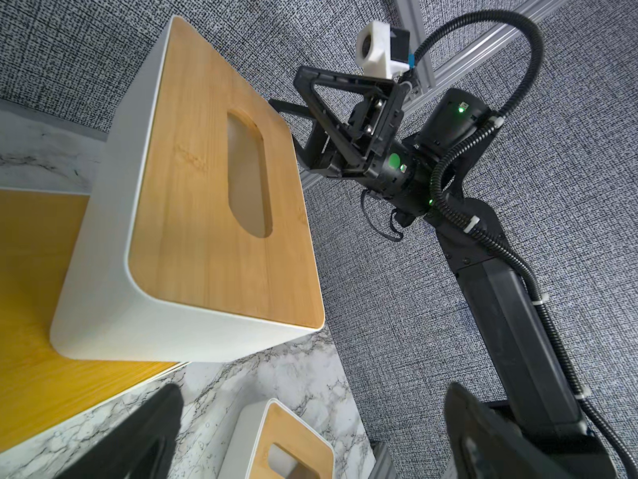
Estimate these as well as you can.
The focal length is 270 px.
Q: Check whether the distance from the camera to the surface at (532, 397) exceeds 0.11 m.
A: Yes
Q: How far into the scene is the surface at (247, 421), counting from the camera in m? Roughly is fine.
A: 0.38 m
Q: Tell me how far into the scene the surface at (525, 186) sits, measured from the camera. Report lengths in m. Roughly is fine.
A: 0.59 m
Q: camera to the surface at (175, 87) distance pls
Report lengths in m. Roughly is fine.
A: 0.14 m
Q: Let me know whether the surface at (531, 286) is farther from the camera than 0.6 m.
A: No
